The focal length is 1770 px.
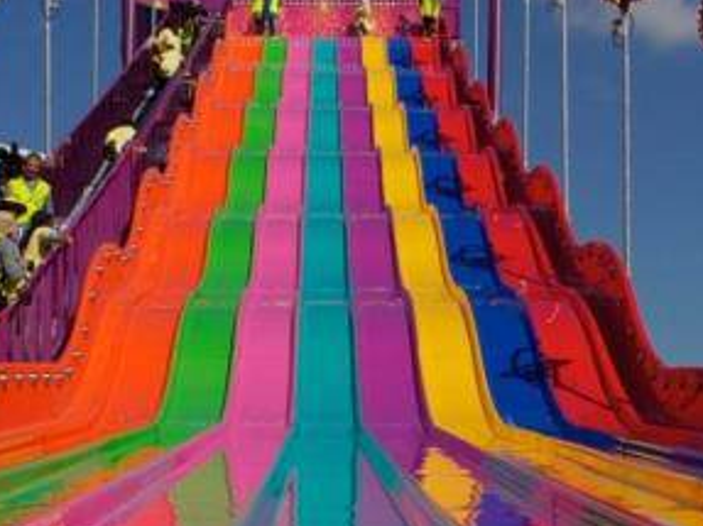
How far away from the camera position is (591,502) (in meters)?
7.32

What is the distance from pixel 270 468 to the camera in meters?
10.1

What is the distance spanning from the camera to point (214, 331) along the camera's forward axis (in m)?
15.6

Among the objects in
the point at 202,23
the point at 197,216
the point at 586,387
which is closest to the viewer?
the point at 586,387

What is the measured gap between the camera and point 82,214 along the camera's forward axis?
16.3 meters

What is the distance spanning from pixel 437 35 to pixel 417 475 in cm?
2173

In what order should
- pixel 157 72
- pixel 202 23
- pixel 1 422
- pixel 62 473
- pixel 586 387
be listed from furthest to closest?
pixel 202 23 → pixel 157 72 → pixel 586 387 → pixel 1 422 → pixel 62 473

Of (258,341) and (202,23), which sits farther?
(202,23)

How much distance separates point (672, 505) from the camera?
7.78m

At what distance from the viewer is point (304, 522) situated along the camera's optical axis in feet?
23.6

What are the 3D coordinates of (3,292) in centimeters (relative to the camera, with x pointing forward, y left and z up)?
(1359, 268, -23)

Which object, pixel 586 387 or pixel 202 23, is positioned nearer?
pixel 586 387

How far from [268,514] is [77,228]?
29.1 feet

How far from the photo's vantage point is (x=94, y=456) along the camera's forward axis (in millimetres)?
10634

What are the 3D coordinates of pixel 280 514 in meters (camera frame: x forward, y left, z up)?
(7.45, 0.30, -1.05)

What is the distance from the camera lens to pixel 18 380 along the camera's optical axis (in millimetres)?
12478

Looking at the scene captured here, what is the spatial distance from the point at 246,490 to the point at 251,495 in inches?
12.1

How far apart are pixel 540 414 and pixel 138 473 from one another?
6180 millimetres

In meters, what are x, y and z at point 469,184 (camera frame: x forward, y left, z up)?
(21.31, -1.41, 0.94)

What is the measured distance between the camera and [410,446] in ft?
39.3

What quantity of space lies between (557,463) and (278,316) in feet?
19.6

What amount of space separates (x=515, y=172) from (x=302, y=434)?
8689 millimetres

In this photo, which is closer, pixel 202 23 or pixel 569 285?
pixel 569 285
